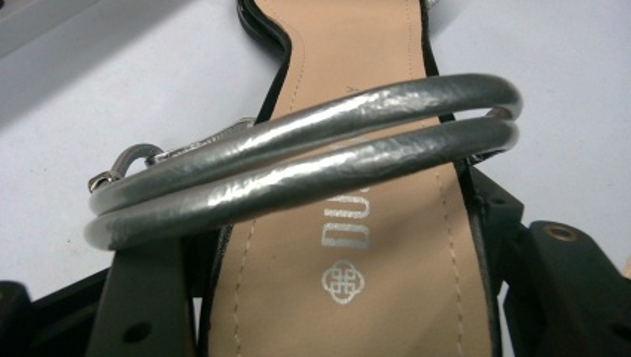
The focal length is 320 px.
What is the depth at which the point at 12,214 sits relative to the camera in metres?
0.120

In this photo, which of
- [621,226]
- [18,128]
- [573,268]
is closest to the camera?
[573,268]

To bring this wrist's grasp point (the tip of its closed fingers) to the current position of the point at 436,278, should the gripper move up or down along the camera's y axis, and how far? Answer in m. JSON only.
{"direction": "down", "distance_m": 0.018}

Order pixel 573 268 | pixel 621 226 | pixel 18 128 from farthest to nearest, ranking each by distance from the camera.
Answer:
1. pixel 18 128
2. pixel 621 226
3. pixel 573 268

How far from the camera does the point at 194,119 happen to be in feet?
0.446

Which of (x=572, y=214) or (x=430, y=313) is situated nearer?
(x=430, y=313)

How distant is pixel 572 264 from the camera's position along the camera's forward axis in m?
0.060

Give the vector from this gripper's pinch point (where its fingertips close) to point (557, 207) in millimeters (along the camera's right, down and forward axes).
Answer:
(78, 9, 5)

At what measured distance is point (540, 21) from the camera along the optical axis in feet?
0.510

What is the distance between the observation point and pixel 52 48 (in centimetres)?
15.4

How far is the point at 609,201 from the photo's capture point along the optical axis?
11.8cm

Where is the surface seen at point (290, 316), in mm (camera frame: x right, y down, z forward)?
(-5, 26, 62)

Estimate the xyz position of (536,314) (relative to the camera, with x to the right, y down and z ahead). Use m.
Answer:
(0.042, 0.026, 0.061)

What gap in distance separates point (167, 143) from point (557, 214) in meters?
0.151

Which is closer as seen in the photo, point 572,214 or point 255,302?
point 255,302

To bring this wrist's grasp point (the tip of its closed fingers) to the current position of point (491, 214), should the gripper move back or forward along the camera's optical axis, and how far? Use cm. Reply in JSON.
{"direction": "back", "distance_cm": 4.0}

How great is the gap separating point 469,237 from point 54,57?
191 millimetres

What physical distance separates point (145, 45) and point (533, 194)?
0.180 metres

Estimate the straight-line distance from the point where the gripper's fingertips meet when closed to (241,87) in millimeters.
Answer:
67

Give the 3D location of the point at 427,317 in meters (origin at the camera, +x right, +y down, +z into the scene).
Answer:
(0.021, 0.026, 0.061)

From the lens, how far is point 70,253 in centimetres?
11.4

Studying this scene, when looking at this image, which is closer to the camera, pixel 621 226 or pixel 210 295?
pixel 210 295

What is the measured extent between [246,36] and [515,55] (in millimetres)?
126

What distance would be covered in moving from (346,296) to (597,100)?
0.480 ft

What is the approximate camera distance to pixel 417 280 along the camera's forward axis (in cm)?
6.4

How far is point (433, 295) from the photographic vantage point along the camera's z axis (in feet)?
0.206
